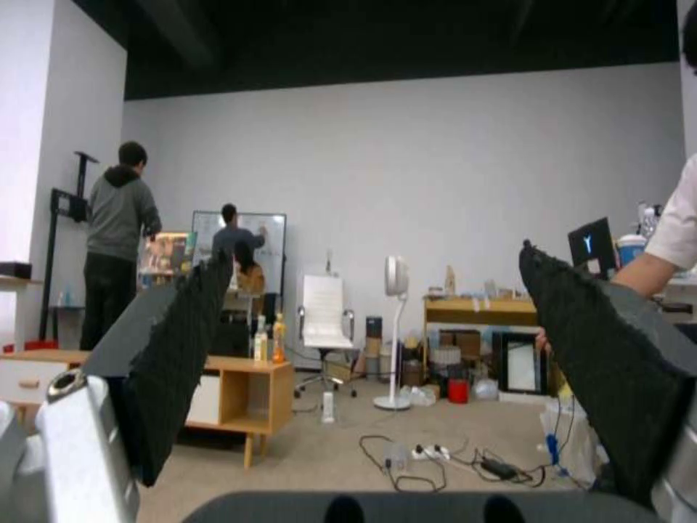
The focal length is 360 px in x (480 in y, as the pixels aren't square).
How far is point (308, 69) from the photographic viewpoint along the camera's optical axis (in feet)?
16.885

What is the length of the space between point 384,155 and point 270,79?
190.5 cm

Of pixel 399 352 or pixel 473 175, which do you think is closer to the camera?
pixel 399 352

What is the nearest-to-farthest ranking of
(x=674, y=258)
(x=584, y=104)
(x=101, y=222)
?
1. (x=674, y=258)
2. (x=101, y=222)
3. (x=584, y=104)

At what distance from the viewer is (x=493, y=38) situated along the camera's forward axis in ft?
15.892

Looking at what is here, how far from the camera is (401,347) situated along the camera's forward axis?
3776mm

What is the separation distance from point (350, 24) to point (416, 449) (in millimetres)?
4557

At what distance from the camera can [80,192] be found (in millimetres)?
4006

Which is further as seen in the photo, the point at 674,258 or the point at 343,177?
the point at 343,177

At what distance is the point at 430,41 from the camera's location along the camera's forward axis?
4.940 meters

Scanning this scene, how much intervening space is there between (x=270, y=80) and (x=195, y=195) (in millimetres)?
1680

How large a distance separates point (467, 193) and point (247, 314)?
9.967ft

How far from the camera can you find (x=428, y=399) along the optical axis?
3154 millimetres

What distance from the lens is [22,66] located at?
3683 millimetres

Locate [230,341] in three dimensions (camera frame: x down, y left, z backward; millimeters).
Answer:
(367, 723, -2130)

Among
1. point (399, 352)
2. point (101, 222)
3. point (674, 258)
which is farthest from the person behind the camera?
point (399, 352)

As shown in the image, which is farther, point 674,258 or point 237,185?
point 237,185

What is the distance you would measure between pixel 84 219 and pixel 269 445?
3410 millimetres

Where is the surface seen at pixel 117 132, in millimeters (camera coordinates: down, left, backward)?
(-1257, 3053, -4621)

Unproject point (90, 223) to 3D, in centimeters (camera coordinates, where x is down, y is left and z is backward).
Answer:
(-22.0, 207.2, -280.1)

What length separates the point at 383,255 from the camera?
4.788 m

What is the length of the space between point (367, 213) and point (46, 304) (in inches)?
142.36

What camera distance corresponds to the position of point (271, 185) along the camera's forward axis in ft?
16.779
